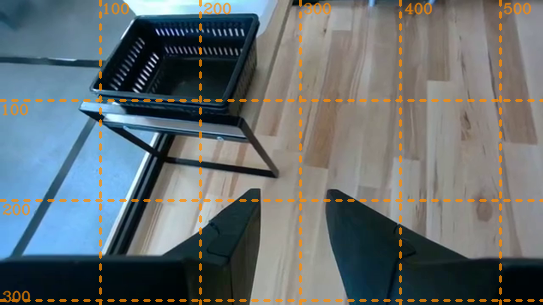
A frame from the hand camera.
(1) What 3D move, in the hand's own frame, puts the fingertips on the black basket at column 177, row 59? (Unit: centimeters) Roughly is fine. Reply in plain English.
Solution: Shift 13cm to the left, 5cm up and 27cm forward.
